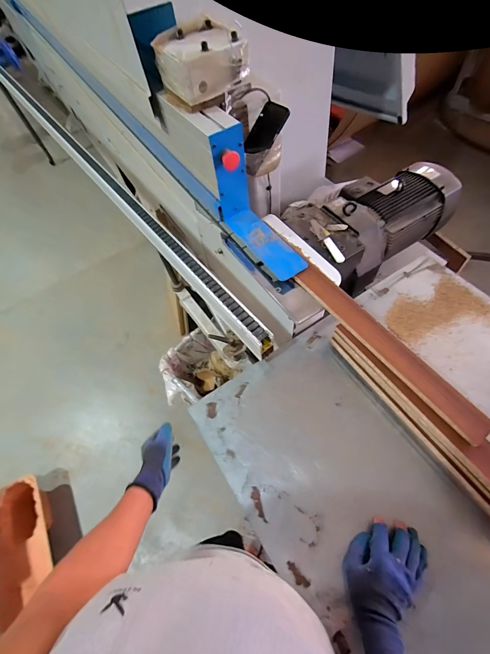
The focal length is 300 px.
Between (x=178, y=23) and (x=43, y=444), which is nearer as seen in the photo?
(x=178, y=23)

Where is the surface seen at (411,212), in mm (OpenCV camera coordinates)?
(521, -359, 932)

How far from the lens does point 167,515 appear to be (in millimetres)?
1282

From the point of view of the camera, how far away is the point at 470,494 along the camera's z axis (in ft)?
1.863

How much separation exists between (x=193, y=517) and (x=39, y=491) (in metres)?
0.667

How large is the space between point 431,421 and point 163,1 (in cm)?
103.9

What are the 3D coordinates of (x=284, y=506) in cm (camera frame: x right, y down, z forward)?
(7.8, 35.3, 58.6)

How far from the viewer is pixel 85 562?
36.7 centimetres

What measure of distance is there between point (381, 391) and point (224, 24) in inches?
36.43

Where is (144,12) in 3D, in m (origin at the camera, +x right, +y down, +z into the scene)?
(-0.217, -0.680, 0.643)

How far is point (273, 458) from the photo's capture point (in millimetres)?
634

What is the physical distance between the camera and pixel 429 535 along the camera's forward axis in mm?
556

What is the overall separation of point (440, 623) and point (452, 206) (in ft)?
3.561

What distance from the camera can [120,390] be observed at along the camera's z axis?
1658mm

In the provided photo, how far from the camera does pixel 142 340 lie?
185.1 cm

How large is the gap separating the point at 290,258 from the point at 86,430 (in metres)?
1.466

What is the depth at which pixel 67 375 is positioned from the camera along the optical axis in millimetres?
1617

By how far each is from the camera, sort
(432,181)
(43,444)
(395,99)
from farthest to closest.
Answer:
(43,444) → (395,99) → (432,181)

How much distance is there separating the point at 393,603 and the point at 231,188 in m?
0.885

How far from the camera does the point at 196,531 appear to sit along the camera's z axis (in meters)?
1.219

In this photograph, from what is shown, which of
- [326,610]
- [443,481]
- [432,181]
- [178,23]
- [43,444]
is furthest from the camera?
[43,444]

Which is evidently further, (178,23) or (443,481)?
(178,23)

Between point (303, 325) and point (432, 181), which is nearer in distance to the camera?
point (303, 325)
